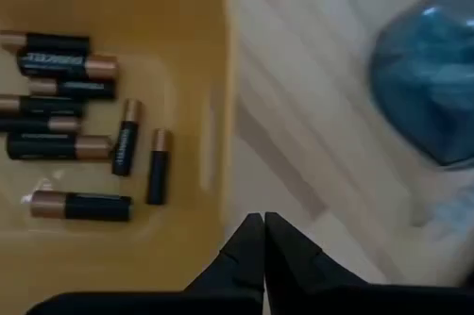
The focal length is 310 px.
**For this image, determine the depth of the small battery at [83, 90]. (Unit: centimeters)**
17.0cm

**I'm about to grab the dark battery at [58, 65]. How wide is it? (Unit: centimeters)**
1.3cm

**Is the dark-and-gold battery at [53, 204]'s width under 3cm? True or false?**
True

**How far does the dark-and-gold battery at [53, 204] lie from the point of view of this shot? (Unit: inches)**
6.3in

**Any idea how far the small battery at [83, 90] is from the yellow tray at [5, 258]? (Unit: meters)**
0.099m

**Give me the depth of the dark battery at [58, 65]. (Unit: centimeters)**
16.6cm

